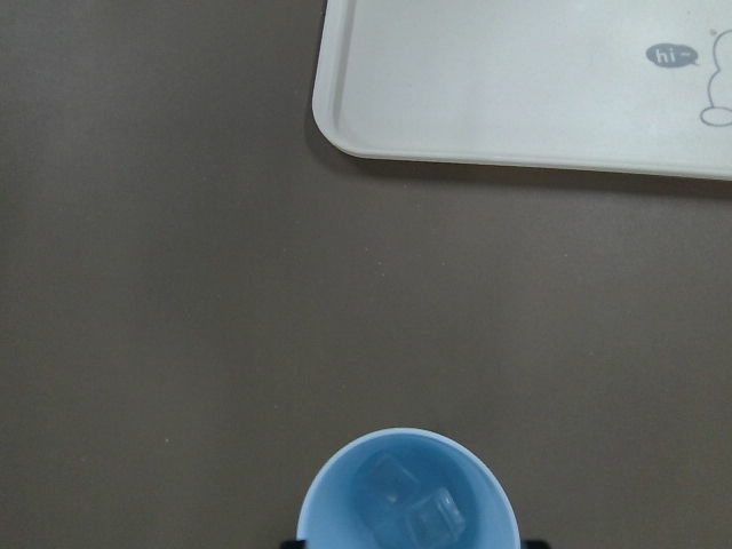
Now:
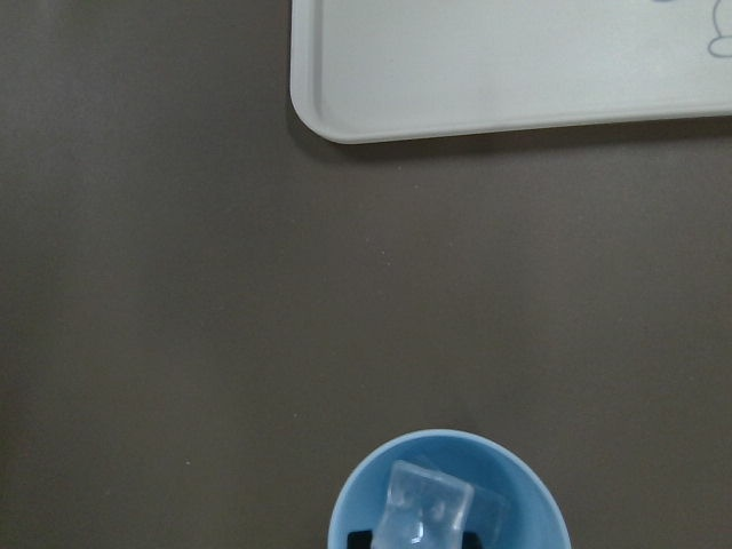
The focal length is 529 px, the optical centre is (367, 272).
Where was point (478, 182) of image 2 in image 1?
[476, 209]
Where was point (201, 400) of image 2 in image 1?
[189, 380]
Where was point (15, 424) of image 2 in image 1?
[4, 381]
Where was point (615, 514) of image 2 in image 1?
[564, 532]
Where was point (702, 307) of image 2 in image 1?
[666, 350]
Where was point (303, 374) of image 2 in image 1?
[290, 367]
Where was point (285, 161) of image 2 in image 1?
[298, 165]
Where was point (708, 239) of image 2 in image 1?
[679, 289]
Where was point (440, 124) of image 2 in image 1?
[448, 150]
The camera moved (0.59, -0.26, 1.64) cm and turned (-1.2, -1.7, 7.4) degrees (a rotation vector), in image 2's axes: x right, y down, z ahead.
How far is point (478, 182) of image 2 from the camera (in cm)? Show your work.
Same point in image 1: (476, 209)
Lens distortion: small
Without the rotation = (476, 209) rotated by (1.2, 1.7, -7.4) degrees = (483, 183)
Shift in x = 483 − 478 = 5 px, too small to triangulate
Depth ≈ 27.3 cm
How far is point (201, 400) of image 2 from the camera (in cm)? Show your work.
Same point in image 1: (189, 380)
Lens distortion: small
Without the rotation = (189, 380) rotated by (1.2, 1.7, -7.4) degrees = (221, 388)
Shift in x = 221 − 201 = 20 px
Pixels from centre = 221 − 367 = -146 px
Depth = (focal length × move right − pixels from centre × move ahead) / shift = (529 × 0.59 − (-146) × 1.64) / 20 = (312.11 − (-239.44)) / 20 = 551.55 / 20 = 27.6 cm
